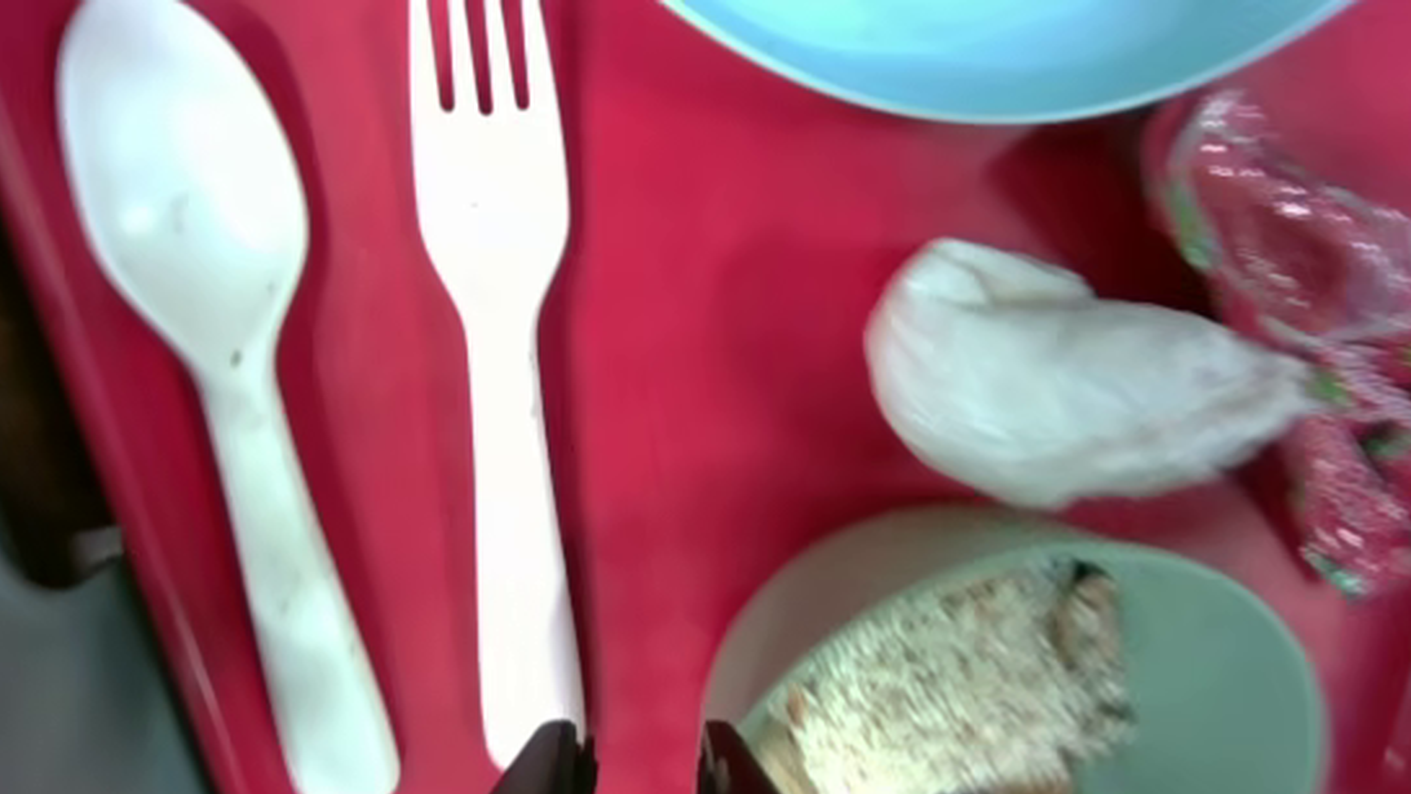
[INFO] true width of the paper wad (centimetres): 4
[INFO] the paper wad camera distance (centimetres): 13
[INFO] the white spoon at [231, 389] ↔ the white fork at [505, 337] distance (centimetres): 5
